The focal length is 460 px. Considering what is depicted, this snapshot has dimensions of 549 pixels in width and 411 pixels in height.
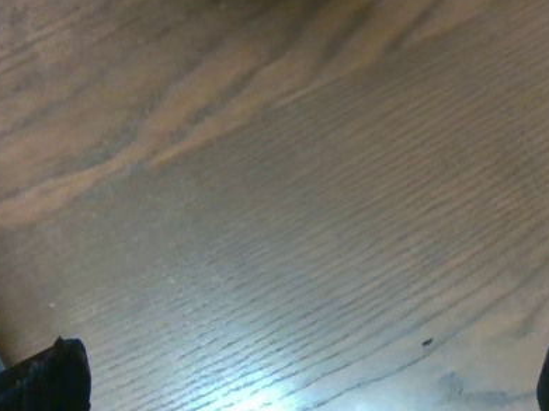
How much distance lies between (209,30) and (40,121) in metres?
0.103

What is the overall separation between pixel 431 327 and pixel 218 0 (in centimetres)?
21.5

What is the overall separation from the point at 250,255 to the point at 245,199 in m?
0.031

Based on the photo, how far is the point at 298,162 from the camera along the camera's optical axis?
0.821 ft

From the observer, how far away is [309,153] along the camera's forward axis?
25.0 cm

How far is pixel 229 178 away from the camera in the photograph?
0.253 metres

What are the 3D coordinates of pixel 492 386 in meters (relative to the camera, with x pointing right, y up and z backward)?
(0.128, -0.106, -0.254)

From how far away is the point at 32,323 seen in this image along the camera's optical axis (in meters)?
0.263

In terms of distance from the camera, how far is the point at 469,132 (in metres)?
0.245

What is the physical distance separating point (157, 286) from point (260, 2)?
0.165 meters

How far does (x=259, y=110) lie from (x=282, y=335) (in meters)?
0.127

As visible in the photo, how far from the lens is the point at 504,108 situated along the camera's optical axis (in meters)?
0.243

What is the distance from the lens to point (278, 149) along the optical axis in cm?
25.0

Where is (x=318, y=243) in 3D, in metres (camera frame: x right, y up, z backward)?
(0.025, -0.021, -0.253)

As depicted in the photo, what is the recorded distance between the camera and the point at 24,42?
252 mm

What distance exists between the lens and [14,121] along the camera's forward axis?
10.04 inches

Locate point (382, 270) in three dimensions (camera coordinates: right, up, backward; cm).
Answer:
(6.1, -3.6, -25.3)

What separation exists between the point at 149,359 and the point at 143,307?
30 mm
